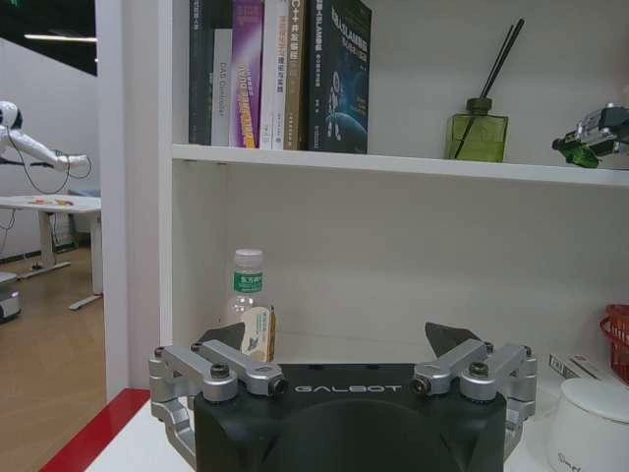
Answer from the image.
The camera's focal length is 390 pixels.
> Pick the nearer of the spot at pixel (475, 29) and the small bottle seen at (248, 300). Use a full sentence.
In this photo, of the spot at pixel (475, 29) and the small bottle seen at (248, 300), the one closer to the camera is the small bottle seen at (248, 300).
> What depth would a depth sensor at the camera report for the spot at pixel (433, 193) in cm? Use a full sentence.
The z-distance from the camera to the spot at pixel (433, 193) is 69 cm.
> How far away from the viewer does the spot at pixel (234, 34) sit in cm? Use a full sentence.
The range from the camera to the spot at pixel (234, 34) is 52 cm.
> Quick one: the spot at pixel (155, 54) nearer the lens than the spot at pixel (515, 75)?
yes
